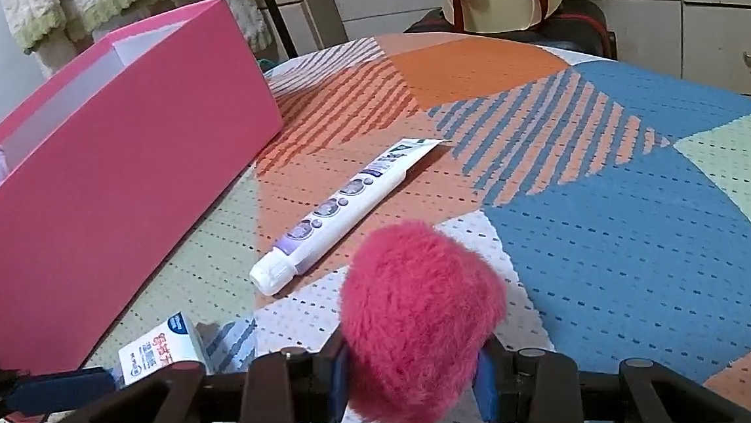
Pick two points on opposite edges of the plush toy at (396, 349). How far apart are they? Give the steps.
Actual size ≈ 5.3 cm
Edge pixels: (364, 417), (451, 239)
Size in pixels = √((451 - 364)² + (417 - 239)²) = 198 px
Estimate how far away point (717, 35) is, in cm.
73.7
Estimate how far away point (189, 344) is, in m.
0.205
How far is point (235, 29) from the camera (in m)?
0.302
